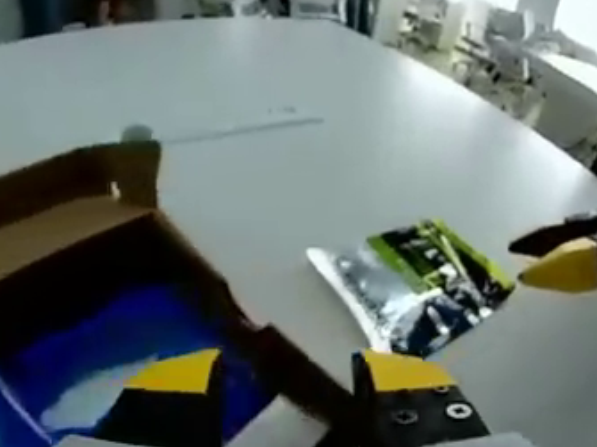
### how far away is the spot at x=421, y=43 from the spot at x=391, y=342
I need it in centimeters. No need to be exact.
It's about 480 centimeters.

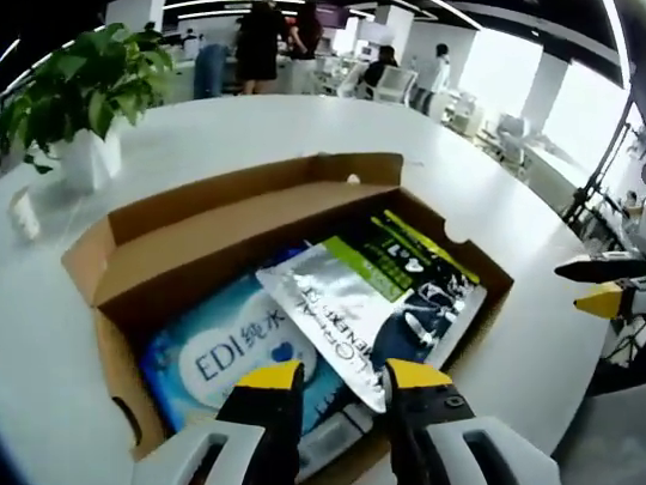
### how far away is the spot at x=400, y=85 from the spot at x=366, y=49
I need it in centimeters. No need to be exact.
It's about 116 centimeters.

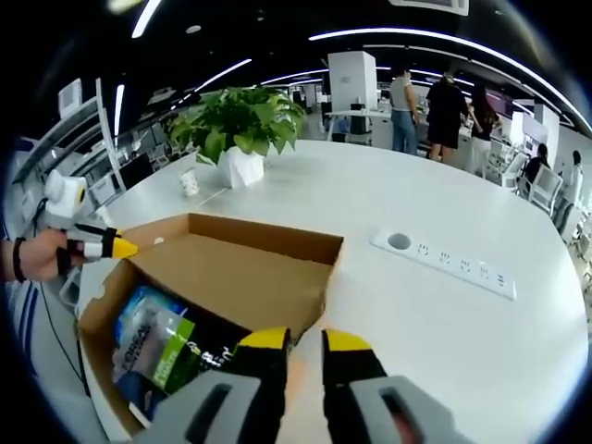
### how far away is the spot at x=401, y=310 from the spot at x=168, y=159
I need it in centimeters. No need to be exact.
It's about 548 centimeters.

